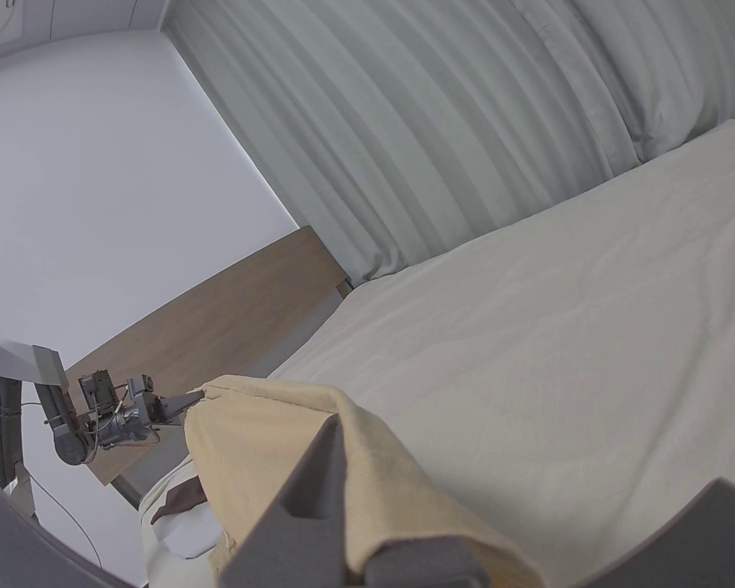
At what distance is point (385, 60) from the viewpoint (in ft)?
2.72

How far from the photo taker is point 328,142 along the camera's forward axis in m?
1.15

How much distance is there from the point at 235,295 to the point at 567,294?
3.820 feet

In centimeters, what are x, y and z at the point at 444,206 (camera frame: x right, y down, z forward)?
(34.3, -38.0, 110.9)

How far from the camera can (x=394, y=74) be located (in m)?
0.86

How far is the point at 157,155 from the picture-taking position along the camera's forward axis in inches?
40.51

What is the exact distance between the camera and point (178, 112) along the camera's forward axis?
1.14m

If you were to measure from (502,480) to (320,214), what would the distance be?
4.488 ft

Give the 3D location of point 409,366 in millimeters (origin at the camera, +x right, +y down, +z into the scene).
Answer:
(91, 157, 567)

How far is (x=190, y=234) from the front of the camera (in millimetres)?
1088

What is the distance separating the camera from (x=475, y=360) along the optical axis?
1.508 feet

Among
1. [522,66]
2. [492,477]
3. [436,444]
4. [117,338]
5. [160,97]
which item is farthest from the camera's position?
[160,97]

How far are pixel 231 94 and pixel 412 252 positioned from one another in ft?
4.60

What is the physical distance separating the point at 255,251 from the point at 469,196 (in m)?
1.07

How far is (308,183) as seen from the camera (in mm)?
1330

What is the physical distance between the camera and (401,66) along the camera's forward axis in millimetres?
825

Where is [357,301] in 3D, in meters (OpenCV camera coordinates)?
(-0.049, 0.036, 1.281)

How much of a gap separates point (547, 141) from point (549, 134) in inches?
1.03

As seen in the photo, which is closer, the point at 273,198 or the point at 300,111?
the point at 300,111

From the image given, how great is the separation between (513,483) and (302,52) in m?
1.58

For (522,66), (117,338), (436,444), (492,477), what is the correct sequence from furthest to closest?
(117,338), (522,66), (436,444), (492,477)

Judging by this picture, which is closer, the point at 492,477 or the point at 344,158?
the point at 492,477

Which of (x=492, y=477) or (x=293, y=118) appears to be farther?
(x=293, y=118)
